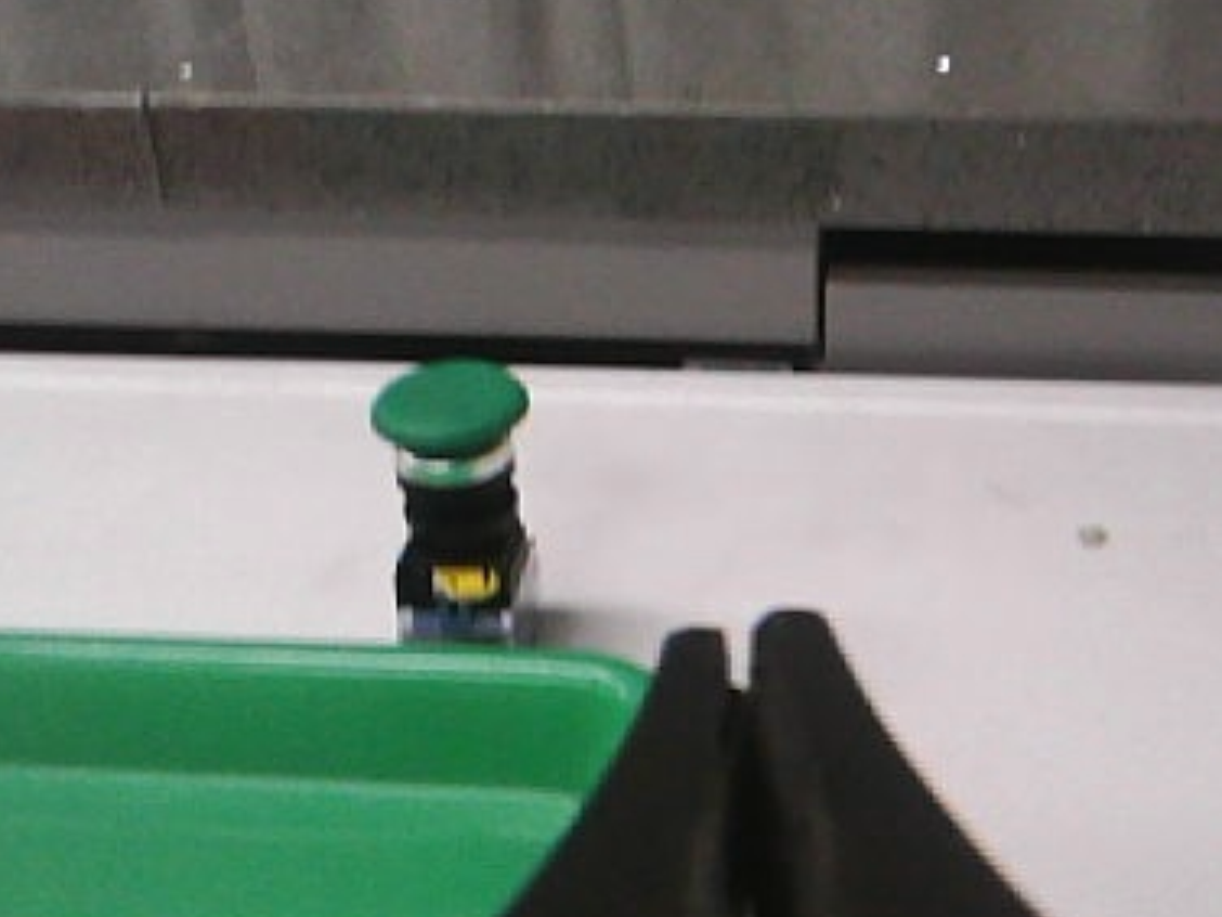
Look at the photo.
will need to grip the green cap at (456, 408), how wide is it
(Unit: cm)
About 3.6cm, judging by the image.
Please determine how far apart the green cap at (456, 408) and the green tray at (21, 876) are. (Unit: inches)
~5.5in
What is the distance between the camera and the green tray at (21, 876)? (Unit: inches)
14.0in, roughly.
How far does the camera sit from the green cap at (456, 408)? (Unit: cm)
I'd say 38.6cm.
